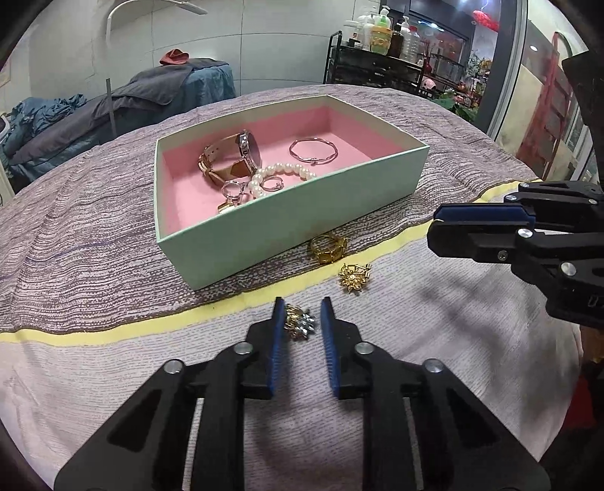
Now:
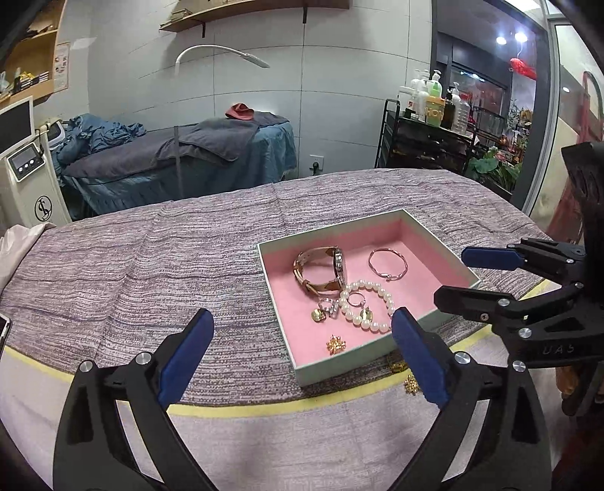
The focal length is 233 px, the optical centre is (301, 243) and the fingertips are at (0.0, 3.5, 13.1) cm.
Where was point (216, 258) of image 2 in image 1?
[128, 176]
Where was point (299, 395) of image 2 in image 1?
[192, 302]
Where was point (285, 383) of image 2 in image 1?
[177, 288]
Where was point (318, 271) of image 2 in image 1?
[229, 164]
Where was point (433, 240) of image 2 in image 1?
[366, 117]
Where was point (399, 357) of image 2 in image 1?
[330, 243]
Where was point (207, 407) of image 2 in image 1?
[96, 331]
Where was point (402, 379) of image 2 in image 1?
[335, 272]
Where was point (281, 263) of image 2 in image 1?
[188, 162]
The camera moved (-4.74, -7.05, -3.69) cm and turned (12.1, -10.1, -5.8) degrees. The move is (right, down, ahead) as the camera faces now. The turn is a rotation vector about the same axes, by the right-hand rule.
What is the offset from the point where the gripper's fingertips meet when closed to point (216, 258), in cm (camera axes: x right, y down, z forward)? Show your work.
Same point in image 1: (128, 176)
Lens distortion: too large to triangulate
Estimated depth ≈ 30.4 cm
Right of the camera ≈ -11.7 cm
Down from the camera ≈ 1.9 cm
From the fingertips = (right, down, depth) − fingertips = (-11.7, 1.9, 30.4) − (0.0, 3.5, 13.1) = (-11.7, -1.6, 17.3) cm
Would the fingertips close on that exact spot? no
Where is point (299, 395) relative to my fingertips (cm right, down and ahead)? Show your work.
Same point in image 1: (192, 302)
Lens distortion: too large to triangulate
Estimated depth ≈ 16.7 cm
Right of the camera ≈ -0.2 cm
Down from the camera ≈ 12.8 cm
From the fingertips = (right, down, depth) − fingertips = (-0.2, 12.8, 16.7) − (0.0, 3.5, 13.1) = (-0.2, 9.3, 3.6) cm
Would the fingertips close on that exact spot? no
